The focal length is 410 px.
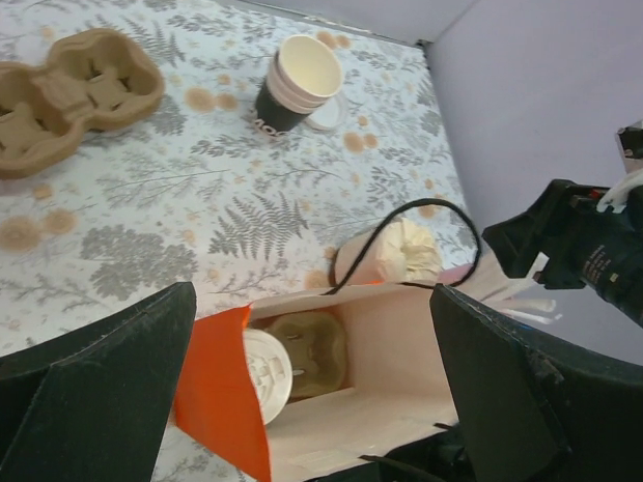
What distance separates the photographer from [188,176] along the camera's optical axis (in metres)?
0.538

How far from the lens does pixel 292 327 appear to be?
0.511 meters

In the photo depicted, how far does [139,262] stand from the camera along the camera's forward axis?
479 mm

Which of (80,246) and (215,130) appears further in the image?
(215,130)

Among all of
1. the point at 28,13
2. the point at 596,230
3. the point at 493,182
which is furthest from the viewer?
the point at 493,182

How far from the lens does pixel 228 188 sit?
56.3 cm

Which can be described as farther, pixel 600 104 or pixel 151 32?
pixel 600 104

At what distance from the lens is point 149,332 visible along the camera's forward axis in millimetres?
109

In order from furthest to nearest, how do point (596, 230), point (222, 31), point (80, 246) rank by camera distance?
point (222, 31) > point (80, 246) > point (596, 230)

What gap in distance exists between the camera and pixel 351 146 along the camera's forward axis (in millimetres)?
698

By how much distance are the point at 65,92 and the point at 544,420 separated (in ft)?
1.664

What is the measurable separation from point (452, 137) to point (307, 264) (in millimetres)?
486

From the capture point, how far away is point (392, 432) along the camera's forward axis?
31.9 cm

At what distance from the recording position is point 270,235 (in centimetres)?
57.5

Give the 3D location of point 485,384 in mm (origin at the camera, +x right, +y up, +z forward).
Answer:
(42, -37, 103)

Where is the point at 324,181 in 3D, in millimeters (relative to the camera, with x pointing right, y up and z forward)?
(4, 94, 649)

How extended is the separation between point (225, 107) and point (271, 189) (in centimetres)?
13.7

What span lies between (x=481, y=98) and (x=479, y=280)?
45.2 centimetres

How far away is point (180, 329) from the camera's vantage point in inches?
5.28

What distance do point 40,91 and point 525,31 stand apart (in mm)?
761

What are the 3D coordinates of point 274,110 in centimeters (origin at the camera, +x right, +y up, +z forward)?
(-6.4, 17.6, 54.8)

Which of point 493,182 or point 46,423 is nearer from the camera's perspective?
point 46,423

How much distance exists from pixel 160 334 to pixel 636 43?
76.5cm
